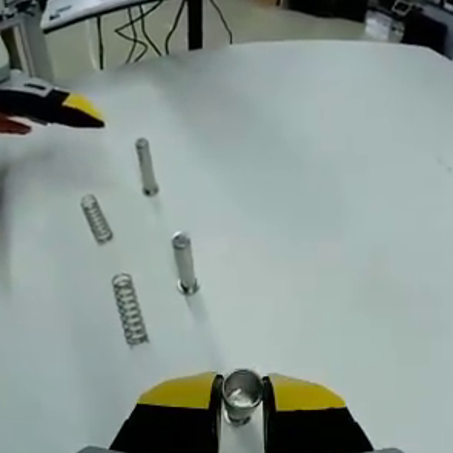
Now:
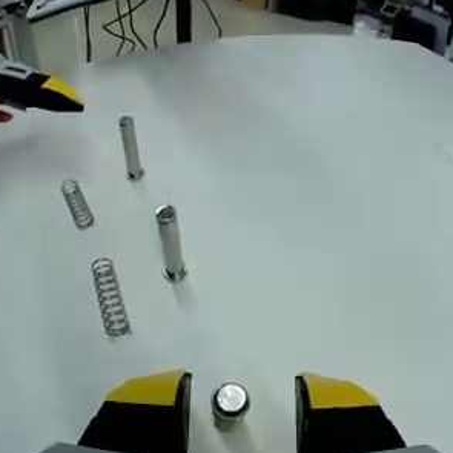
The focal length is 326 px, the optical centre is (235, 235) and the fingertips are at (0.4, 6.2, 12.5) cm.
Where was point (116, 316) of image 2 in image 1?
[135, 326]
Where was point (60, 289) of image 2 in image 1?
[83, 301]
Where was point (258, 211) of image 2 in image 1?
[265, 227]
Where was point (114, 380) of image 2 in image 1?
[143, 383]
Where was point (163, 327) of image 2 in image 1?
[178, 336]
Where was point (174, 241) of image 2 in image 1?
[188, 261]
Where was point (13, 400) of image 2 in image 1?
[41, 405]
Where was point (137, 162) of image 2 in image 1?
[152, 179]
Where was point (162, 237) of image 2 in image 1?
[176, 256]
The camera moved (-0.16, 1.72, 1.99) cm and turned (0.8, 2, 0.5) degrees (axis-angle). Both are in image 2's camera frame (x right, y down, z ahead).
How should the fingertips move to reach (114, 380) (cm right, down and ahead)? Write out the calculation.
Match in image 1: (143, 383)
Lens distortion: too large to triangulate
Depth by eye ≈ 16.8 cm
Right of the camera ≈ -7.1 cm
Down from the camera ≈ 8.4 cm
Offset = (right, down, depth) - fingertips = (-7.1, 8.4, 16.8) - (0.4, 6.2, 12.5) = (-7.5, 2.2, 4.3) cm
If I closed now, would that point be between the fingertips? no
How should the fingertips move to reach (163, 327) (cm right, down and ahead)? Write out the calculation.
Match in image 1: (178, 336)
Lens distortion: too large to triangulate
Depth by eye ≈ 19.4 cm
Right of the camera ≈ -4.5 cm
Down from the camera ≈ 5.7 cm
Offset = (right, down, depth) - fingertips = (-4.5, 5.7, 19.4) - (0.4, 6.2, 12.5) = (-4.9, -0.5, 6.9) cm
If I closed now, would that point be between the fingertips? no
